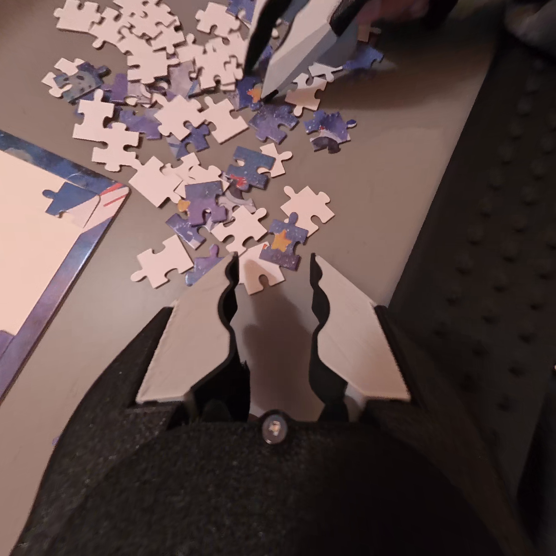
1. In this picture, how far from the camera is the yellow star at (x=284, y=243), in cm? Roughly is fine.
17
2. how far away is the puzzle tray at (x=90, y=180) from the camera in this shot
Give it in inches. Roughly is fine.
7
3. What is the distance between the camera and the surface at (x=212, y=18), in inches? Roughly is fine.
8
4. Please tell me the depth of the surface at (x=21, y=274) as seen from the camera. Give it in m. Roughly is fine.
0.16
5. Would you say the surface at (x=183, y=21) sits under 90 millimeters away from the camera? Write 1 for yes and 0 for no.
0
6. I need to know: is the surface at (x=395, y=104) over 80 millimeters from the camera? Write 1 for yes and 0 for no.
1
